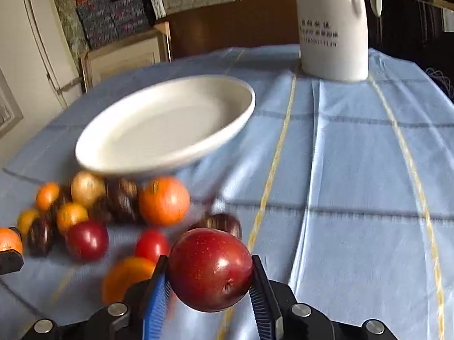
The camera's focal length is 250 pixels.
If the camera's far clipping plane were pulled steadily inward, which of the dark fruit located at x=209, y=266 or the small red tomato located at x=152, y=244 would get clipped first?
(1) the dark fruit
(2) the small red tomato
2
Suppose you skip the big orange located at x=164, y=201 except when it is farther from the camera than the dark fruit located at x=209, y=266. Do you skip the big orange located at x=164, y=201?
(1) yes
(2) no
2
